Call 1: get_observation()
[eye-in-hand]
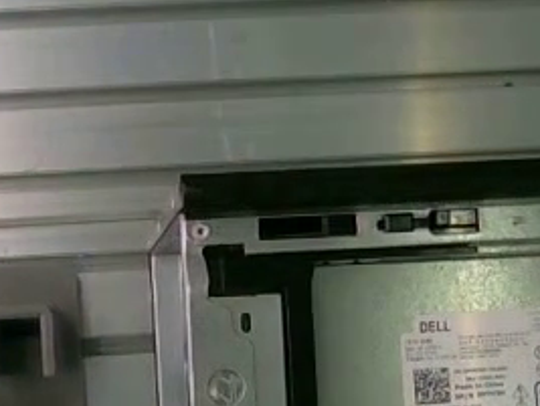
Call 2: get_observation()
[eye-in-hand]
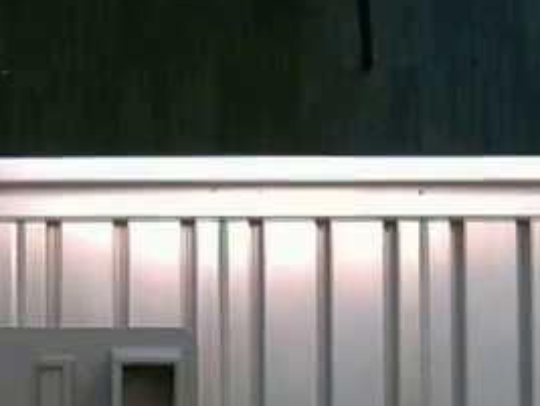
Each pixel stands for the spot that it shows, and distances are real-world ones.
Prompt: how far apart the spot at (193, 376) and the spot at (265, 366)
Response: 0.044 m

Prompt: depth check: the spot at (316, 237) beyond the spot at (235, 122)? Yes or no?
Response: no

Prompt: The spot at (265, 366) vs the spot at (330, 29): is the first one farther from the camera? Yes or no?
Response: no

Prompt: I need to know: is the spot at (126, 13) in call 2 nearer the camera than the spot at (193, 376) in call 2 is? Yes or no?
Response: no

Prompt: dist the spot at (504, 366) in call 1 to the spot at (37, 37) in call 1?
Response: 0.261 m

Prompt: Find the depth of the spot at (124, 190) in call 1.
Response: 0.379 m

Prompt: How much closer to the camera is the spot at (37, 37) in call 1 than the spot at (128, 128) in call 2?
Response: 0.904 m

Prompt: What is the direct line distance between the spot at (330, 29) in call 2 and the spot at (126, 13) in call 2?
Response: 0.331 m

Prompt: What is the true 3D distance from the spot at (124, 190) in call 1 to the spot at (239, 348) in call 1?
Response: 0.186 m

